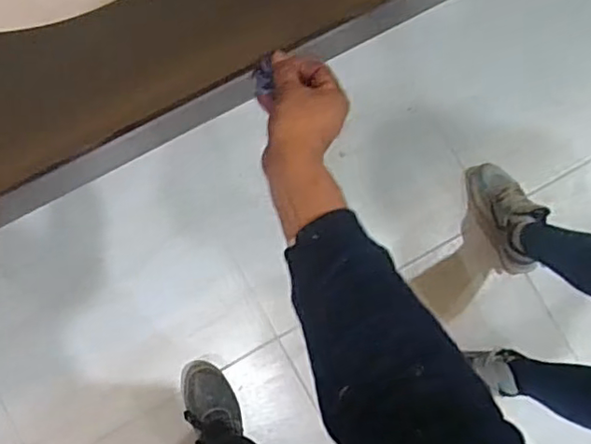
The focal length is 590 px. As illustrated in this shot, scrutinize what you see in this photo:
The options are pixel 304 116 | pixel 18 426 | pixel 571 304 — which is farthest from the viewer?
pixel 571 304

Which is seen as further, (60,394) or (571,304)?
(571,304)

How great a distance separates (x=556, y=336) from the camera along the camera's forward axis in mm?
1574

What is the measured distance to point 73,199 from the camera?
4.101ft

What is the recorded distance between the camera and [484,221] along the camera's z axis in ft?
5.008

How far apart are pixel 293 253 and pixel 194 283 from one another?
872 mm

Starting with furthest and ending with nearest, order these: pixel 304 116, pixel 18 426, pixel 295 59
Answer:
pixel 18 426
pixel 295 59
pixel 304 116

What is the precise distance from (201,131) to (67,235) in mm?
377

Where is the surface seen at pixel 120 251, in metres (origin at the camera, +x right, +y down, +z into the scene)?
(-0.395, 0.068, 1.284)

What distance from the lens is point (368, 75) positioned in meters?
1.463

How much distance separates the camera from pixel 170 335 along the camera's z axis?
4.345 feet

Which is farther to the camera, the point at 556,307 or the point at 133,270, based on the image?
the point at 556,307

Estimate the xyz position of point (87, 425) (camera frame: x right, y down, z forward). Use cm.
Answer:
(-47.1, 46.3, 126.0)

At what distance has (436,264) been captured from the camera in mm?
1546

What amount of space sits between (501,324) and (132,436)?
101.1 centimetres

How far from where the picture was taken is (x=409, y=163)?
1.538m

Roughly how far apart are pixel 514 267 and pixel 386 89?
0.514 meters

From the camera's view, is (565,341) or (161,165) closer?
(161,165)

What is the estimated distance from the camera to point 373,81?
147.1 centimetres

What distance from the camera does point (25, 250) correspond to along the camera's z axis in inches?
48.77

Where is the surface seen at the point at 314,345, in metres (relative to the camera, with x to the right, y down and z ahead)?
(0.011, 0.092, 0.449)

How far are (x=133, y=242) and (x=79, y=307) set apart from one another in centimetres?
19.4

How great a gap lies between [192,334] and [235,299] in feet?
0.421
